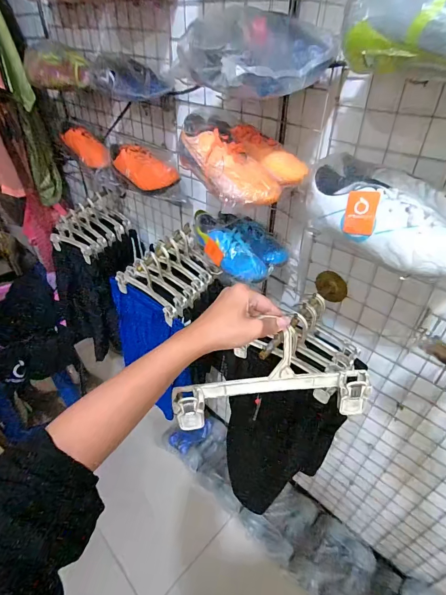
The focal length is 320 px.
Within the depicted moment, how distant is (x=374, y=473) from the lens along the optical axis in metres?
0.91

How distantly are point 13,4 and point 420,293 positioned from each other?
5.157 feet

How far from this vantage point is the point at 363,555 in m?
1.07

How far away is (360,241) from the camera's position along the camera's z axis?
441 millimetres

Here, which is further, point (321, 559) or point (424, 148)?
point (321, 559)

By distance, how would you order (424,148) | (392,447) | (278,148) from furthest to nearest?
(392,447), (278,148), (424,148)

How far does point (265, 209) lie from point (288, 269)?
15.6 centimetres

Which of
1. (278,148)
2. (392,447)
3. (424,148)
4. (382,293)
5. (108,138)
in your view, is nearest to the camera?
(424,148)

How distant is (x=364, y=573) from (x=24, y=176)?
1.81 m

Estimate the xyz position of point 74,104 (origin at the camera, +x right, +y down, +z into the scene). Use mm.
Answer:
(-513, -666, 1107)

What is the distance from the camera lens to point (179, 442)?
4.526 ft

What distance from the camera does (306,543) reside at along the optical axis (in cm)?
111.3

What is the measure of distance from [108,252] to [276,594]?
126.1 cm

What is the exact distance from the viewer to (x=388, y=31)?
319 millimetres

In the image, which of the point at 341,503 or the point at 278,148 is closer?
the point at 278,148

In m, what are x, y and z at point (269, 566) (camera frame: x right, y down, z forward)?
(0.157, 0.916, 1.093)

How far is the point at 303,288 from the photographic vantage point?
2.567ft

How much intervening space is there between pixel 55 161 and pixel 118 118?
49.9 cm

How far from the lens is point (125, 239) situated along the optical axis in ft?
3.71

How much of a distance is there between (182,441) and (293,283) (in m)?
0.94

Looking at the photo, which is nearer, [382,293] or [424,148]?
[424,148]

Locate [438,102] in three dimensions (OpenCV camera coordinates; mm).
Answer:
(302, -272, 449)

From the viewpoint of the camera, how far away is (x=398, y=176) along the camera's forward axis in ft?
1.47
